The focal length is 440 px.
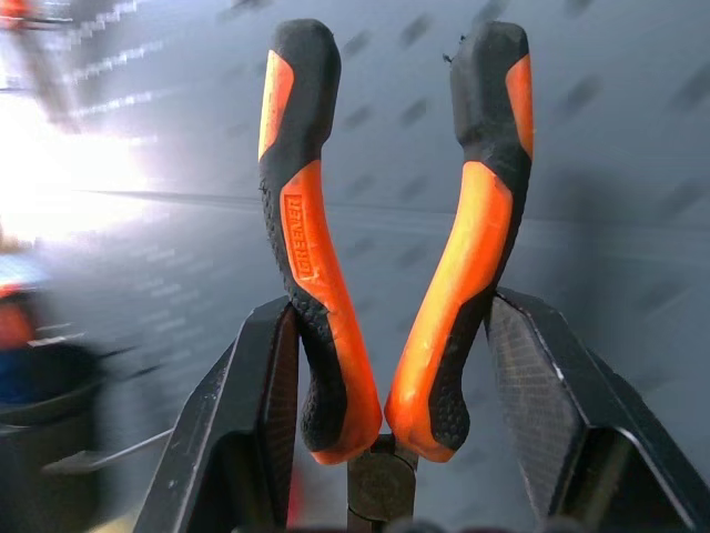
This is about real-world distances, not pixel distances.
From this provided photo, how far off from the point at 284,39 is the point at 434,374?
7.1cm

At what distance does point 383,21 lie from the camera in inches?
5.68

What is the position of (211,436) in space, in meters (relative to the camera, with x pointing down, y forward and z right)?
(0.023, 0.060, -0.019)

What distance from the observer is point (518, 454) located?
0.079 metres

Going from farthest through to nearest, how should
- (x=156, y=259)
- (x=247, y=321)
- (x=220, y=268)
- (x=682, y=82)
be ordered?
(x=156, y=259)
(x=220, y=268)
(x=682, y=82)
(x=247, y=321)

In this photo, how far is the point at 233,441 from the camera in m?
0.061

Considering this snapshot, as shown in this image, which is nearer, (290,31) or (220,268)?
(290,31)

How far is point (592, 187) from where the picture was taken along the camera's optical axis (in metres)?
0.115

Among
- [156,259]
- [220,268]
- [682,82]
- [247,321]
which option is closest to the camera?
[247,321]

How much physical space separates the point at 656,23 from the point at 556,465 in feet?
0.335

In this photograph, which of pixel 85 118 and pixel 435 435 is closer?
pixel 435 435

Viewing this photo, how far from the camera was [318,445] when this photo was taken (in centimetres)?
8.5

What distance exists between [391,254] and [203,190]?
0.129 meters

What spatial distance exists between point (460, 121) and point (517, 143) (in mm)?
12

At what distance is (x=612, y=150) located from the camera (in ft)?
0.363

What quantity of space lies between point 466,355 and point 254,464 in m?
0.045

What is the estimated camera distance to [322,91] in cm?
8.3

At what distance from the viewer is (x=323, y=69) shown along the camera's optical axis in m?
0.084

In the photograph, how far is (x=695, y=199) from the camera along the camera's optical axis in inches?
4.05

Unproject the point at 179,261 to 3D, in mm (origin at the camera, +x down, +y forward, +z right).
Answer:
(-4, 273, -107)

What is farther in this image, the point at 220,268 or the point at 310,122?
the point at 220,268

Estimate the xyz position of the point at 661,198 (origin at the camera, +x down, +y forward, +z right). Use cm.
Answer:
(-1.7, 10.7, 7.7)
